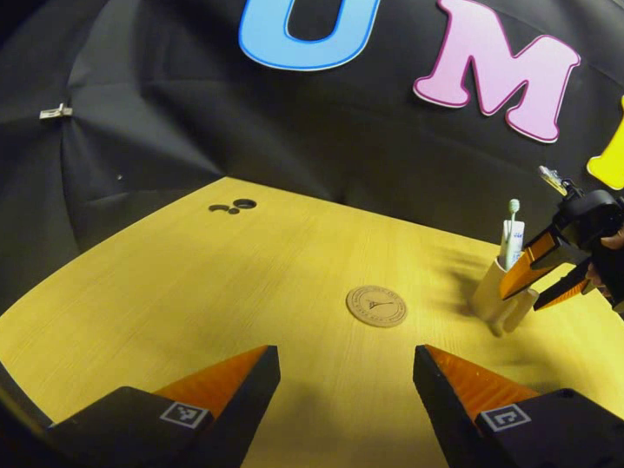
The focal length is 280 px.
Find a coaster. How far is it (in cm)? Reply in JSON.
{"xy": [376, 306], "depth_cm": 37.7}
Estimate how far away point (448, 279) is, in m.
0.479
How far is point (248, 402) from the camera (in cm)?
9.4
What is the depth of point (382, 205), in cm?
67.8
